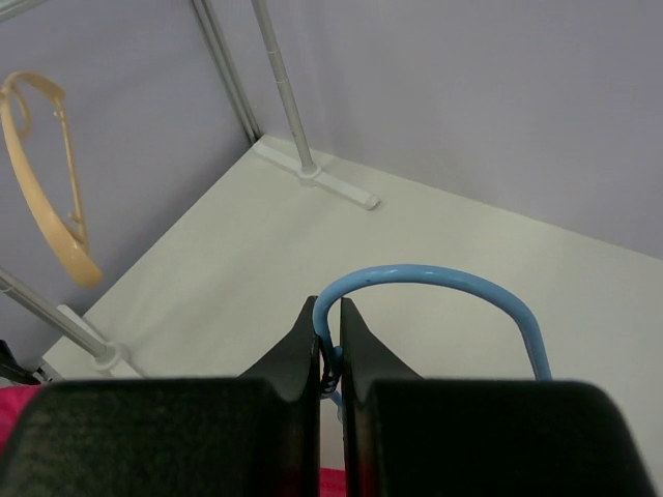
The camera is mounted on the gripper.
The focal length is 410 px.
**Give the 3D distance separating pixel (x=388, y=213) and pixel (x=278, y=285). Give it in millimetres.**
268 millimetres

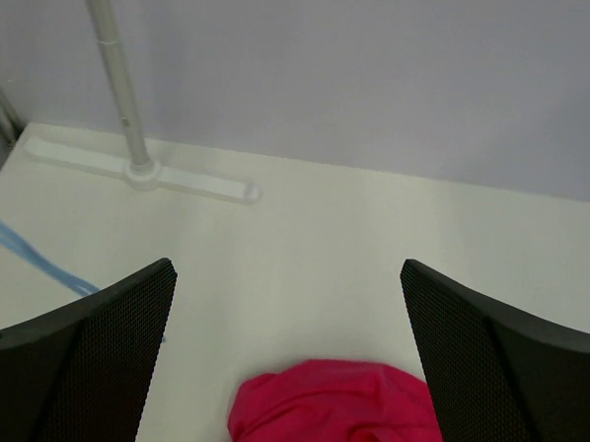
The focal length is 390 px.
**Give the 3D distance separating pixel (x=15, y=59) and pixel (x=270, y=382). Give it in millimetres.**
563 millimetres

